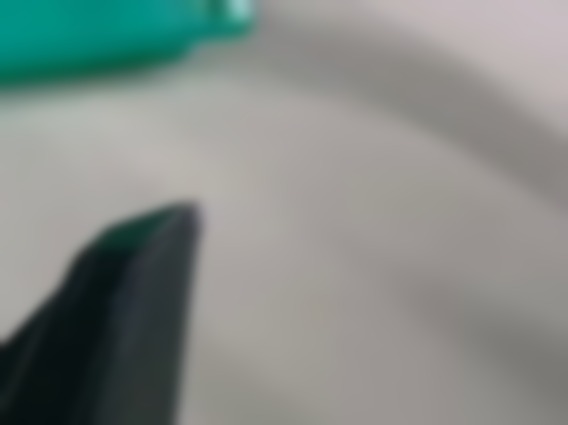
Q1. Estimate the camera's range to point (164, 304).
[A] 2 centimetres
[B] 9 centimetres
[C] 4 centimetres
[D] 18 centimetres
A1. B

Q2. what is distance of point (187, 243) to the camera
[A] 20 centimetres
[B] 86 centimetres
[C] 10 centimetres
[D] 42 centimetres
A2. C

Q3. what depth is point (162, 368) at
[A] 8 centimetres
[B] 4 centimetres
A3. A

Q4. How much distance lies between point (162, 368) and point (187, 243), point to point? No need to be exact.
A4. 2 centimetres

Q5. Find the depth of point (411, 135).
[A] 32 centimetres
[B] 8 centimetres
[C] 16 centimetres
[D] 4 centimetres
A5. A

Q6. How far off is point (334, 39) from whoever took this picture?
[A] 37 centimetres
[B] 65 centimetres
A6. A

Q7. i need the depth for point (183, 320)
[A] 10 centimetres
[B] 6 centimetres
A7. A

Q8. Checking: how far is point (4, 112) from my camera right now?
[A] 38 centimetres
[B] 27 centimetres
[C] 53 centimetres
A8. B

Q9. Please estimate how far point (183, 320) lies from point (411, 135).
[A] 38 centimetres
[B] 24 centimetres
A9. B

